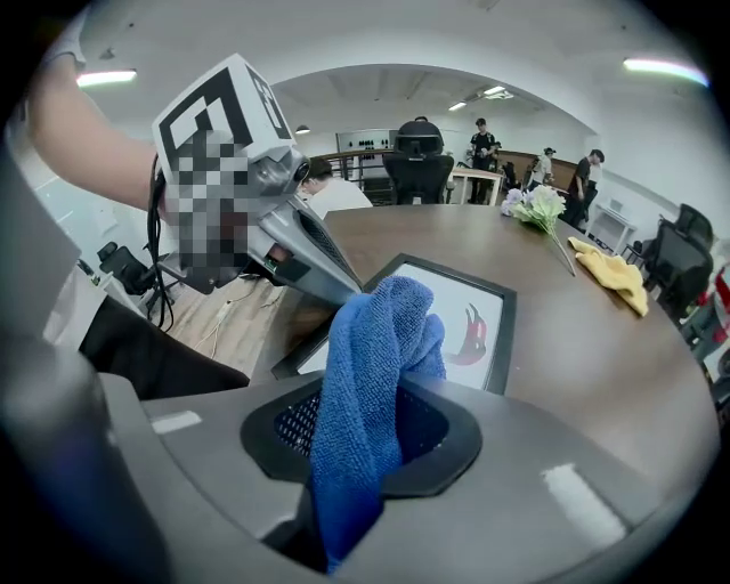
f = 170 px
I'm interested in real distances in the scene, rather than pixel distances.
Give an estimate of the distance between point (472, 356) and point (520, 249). 265 millimeters
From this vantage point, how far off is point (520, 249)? 246 millimeters
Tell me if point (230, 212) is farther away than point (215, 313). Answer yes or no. No
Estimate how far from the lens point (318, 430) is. 67 millimeters
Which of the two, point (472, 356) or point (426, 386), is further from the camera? Point (472, 356)
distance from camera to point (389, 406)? 73 millimeters
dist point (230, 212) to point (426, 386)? 137 millimeters
